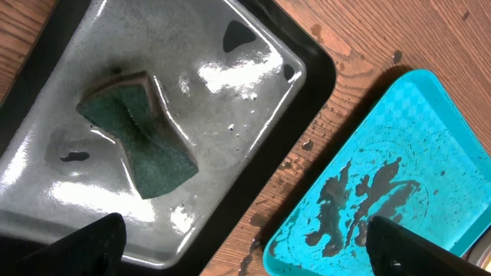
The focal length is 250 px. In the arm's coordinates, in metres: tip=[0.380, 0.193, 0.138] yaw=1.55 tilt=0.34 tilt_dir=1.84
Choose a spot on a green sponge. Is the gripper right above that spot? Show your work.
Green sponge: pixel (115, 108)
Where the gripper would land: (194, 124)
Gap right in the picture ≈ -0.056 m
Gap up in the picture ≈ 0.025 m
Picture right, in the arm's axes = (cos(yaw), sin(yaw)) = (cos(1.55), sin(1.55)) = (0.021, 1.000)
Picture up, in the arm's axes = (-sin(yaw), cos(yaw)) = (-1.000, 0.021)
Move = gap right × picture right + gap up × picture up = -0.056 × (0.021, 1.000) + 0.025 × (-1.000, 0.021) = (-0.026, -0.055) m
New position = tip + move = (0.380, 0.193) + (-0.026, -0.055) = (0.354, 0.138) m
Distance to move = √((-0.026)² + (-0.055)²) = 0.061 m
Lined up (within 0.02 m)? 0.061 ≥ 0.02, so no
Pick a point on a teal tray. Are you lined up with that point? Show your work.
Teal tray: pixel (406, 172)
Where the gripper would land: (194, 124)
Gap right in the picture ≈ 0.282 m
Gap up in the picture ≈ -0.097 m
Picture right, in the arm's axes = (cos(yaw), sin(yaw)) = (cos(1.55), sin(1.55)) = (0.021, 1.000)
Picture up, in the arm's axes = (-sin(yaw), cos(yaw)) = (-1.000, 0.021)
Move = gap right × picture right + gap up × picture up = 0.282 × (0.021, 1.000) + (-0.097) × (-1.000, 0.021) = (0.103, 0.280) m
New position = tip + move = (0.380, 0.193) + (0.103, 0.280) = (0.483, 0.473) m
Distance to move = √(0.103² + 0.280²) = 0.298 m
Lined up (within 0.02 m)? 0.298 ≥ 0.02, so no
